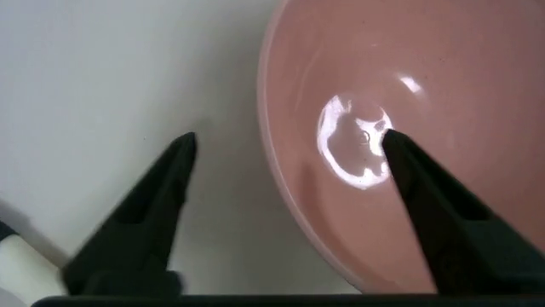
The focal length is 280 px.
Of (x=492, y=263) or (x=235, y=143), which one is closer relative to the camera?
(x=492, y=263)

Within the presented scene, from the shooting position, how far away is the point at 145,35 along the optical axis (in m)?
0.15

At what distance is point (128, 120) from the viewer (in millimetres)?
140

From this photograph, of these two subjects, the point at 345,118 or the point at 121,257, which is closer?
the point at 121,257

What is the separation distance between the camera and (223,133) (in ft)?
0.49

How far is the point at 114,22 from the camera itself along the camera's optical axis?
0.475ft

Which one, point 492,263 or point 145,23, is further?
point 145,23

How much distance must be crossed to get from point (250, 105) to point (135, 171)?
0.07 metres

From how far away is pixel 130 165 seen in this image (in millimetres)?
138

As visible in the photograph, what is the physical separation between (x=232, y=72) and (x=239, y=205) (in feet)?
0.24

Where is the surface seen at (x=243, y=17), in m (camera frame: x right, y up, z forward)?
(-0.017, 0.082, 0.161)

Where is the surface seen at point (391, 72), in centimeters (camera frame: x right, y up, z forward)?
(7.2, 5.2, 16.7)

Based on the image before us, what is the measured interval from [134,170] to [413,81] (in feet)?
0.55

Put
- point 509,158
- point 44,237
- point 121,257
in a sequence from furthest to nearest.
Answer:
point 509,158
point 44,237
point 121,257

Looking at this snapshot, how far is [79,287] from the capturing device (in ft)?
0.20

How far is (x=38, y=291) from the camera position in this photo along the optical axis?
0.388 ft

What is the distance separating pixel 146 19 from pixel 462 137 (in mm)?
196

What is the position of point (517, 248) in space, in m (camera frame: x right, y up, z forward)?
(0.066, -0.024, 0.074)

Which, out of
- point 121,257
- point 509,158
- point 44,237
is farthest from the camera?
point 509,158

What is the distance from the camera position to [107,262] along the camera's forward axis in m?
0.07

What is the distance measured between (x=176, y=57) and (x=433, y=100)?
6.07 inches

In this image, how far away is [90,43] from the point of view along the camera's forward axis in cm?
14.1

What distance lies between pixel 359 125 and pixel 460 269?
97mm
